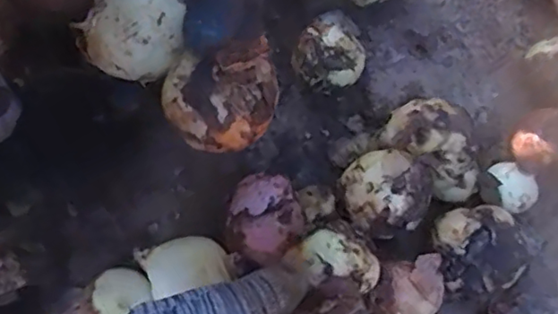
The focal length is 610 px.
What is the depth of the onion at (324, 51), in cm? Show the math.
Opposite edges: (329, 11), (329, 91)
Physical size ≈ 6.6 cm
Size in pixels = 91 − 11 = 80 px
Distance from the camera = focal length × physical size ÷ size in pixels = 610 × 6.6 ÷ 80 = 50.3 cm
